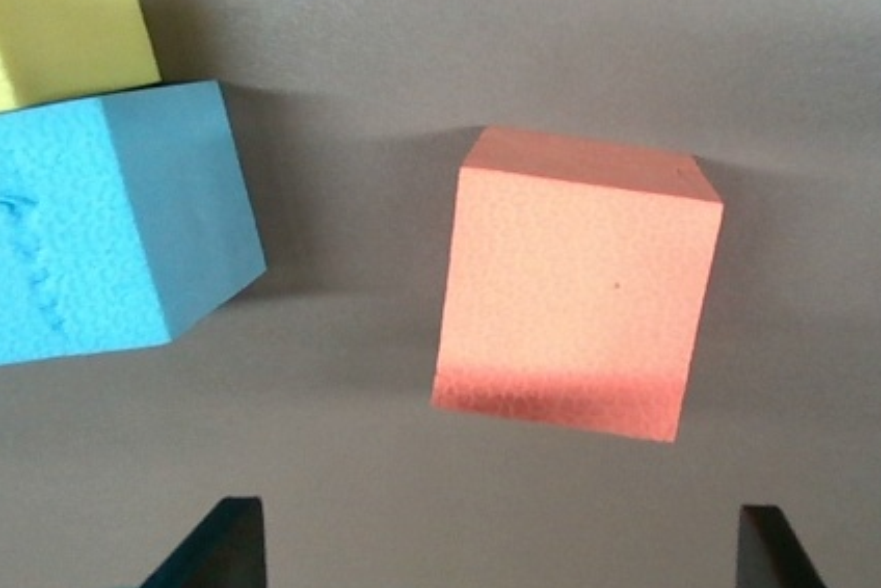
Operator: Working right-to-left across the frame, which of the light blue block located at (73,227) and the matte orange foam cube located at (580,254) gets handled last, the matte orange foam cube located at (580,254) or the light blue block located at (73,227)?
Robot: the light blue block
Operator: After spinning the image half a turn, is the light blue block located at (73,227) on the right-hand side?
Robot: yes
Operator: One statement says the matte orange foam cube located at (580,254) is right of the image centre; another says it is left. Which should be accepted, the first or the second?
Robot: the first
